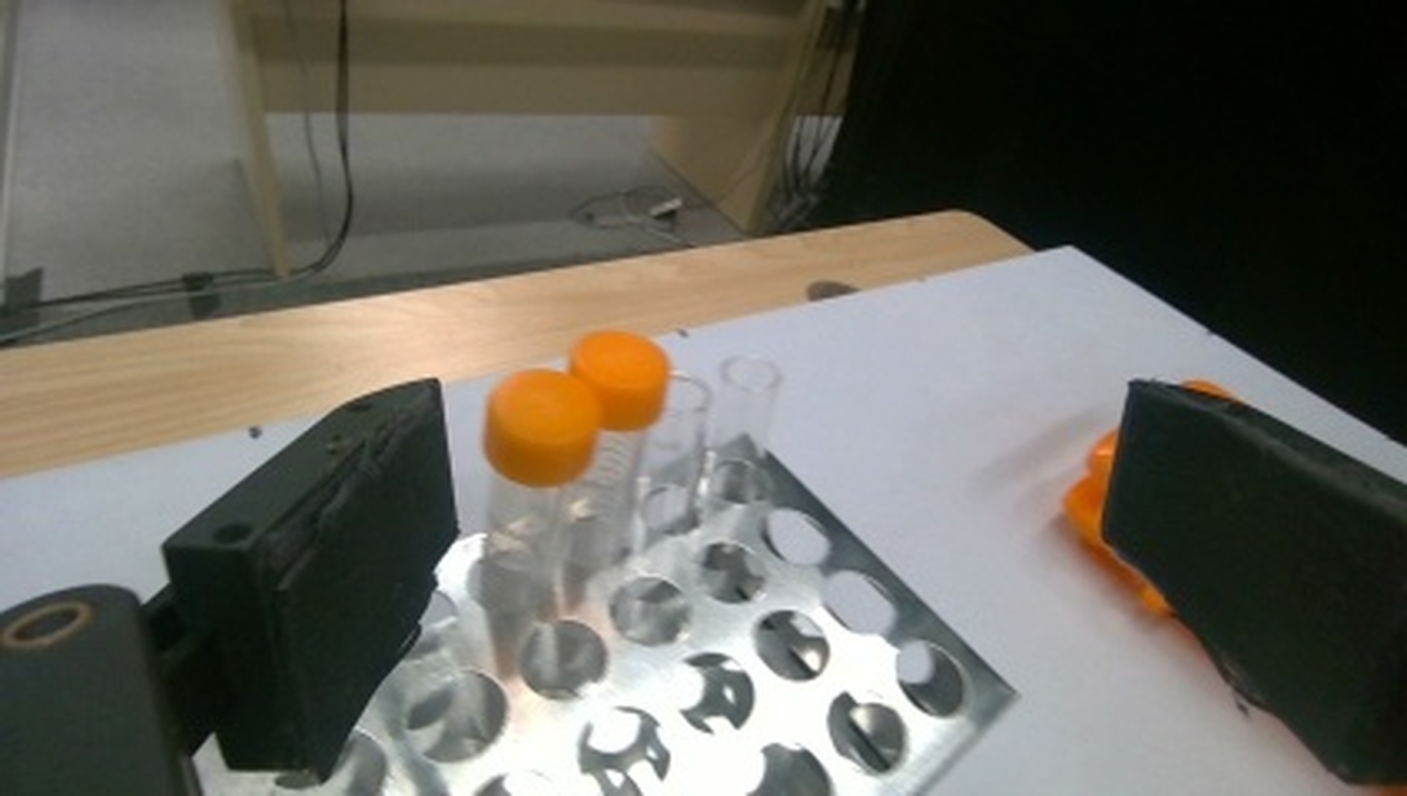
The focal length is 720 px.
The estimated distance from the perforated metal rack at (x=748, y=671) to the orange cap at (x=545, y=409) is 3.0 inches.
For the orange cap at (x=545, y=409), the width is 0.8 inches.
